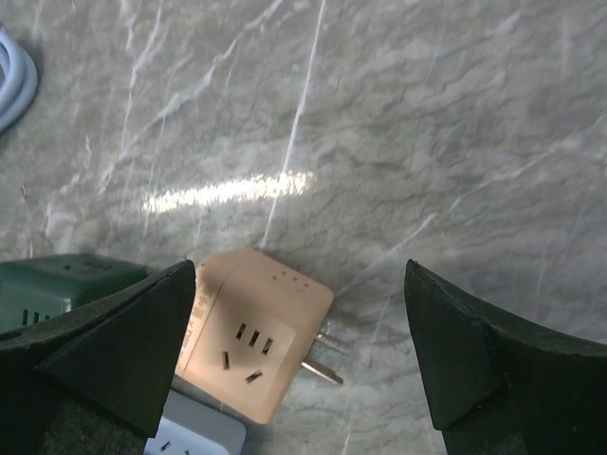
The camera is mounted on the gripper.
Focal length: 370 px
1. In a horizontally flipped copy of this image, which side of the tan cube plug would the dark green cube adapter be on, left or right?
right
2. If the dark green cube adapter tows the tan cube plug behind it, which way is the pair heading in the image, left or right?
left
